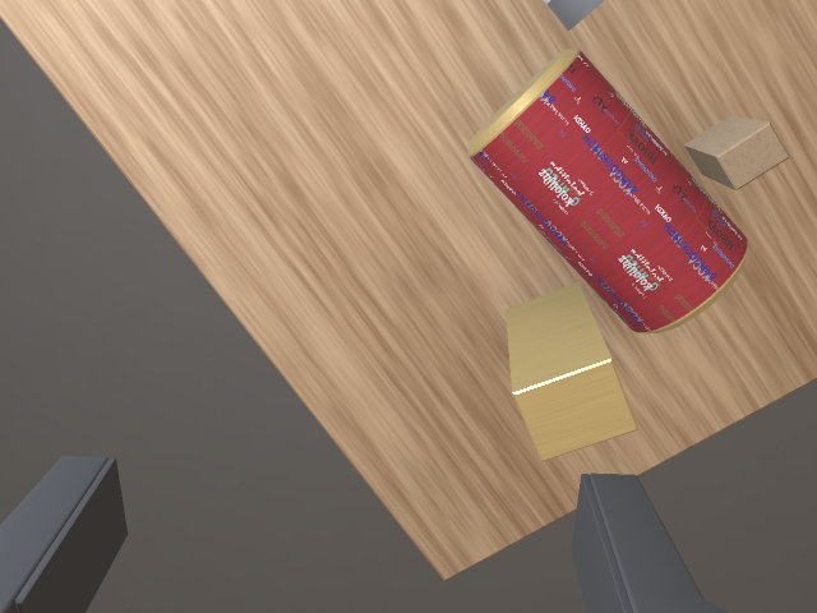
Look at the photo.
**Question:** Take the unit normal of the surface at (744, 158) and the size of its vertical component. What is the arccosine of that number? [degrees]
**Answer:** 0

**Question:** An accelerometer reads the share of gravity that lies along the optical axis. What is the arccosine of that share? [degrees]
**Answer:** 18

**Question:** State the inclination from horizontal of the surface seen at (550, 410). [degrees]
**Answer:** 0

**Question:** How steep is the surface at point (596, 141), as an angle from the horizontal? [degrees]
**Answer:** 21

